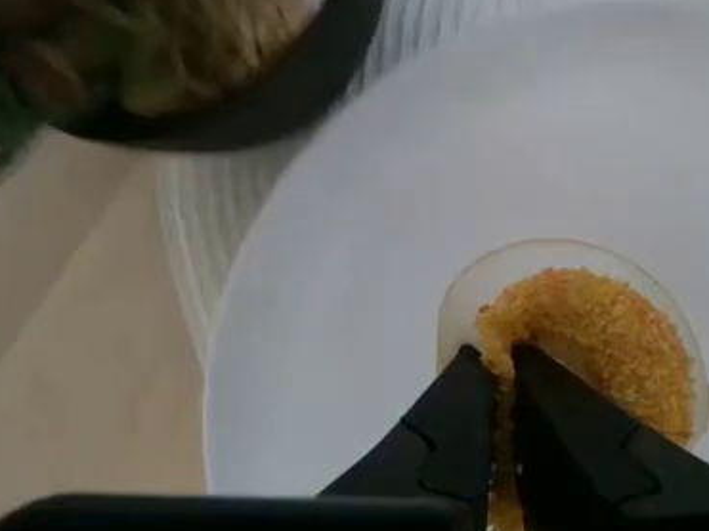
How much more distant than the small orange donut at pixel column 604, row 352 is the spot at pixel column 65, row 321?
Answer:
It's 96 mm deeper.
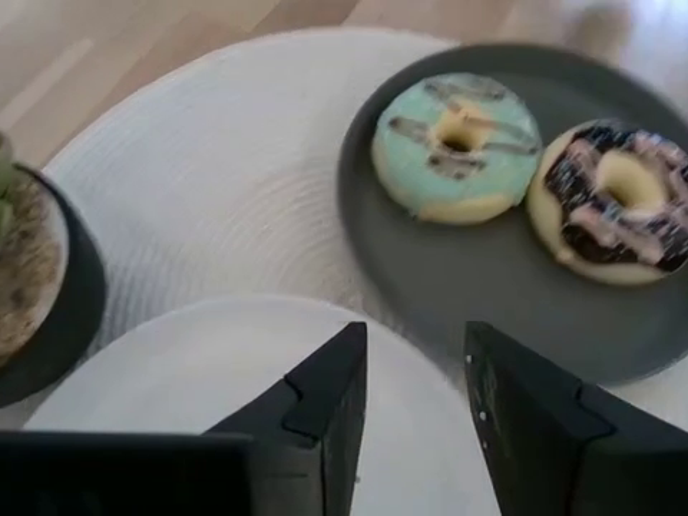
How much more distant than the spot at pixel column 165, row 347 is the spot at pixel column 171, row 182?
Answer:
It's 52 mm deeper.
